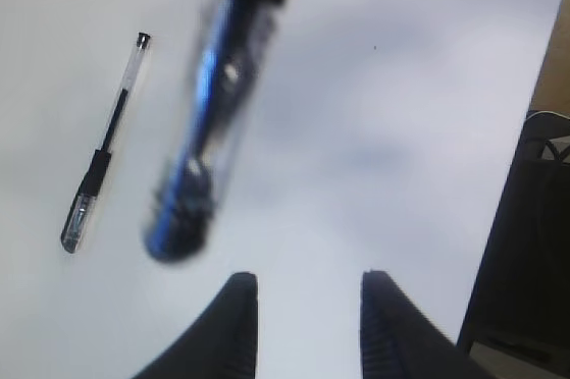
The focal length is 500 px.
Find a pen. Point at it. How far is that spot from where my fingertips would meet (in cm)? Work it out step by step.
Where the fingertips would meet: at (309, 308), depth ~ 12.0 cm
Pen: at (92, 181), depth ~ 32.5 cm
Ahead = object depth - fingertip depth = 32.5 - 12.0 = 20.5 cm
Right of the fingertips ~ -13.6 cm
Down from the fingertips ~ -2.8 cm
Total distance = sqrt(ahead**2 + right**2 + down**2) = sqrt(20.5**2 + (-13.6)**2 + (-2.8)**2) = 24.8 cm
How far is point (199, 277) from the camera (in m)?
0.317
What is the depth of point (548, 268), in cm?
62.5
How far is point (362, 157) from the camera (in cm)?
31.7
